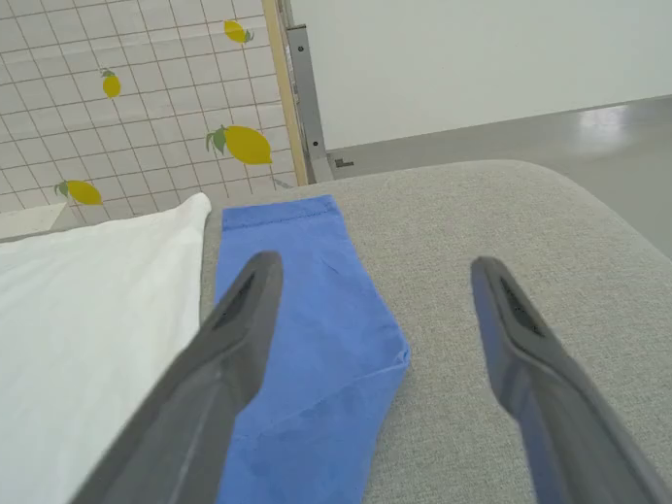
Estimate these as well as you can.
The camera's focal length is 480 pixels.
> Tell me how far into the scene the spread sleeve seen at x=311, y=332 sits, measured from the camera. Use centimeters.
30.7 centimeters
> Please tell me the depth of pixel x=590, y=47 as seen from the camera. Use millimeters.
1099 millimeters
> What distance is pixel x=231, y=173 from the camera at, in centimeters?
98.8 centimeters
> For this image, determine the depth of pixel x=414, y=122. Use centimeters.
116.3 centimeters
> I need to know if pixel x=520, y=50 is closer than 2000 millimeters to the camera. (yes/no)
yes
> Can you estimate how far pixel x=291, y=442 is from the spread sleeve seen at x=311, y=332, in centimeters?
8.1 centimeters
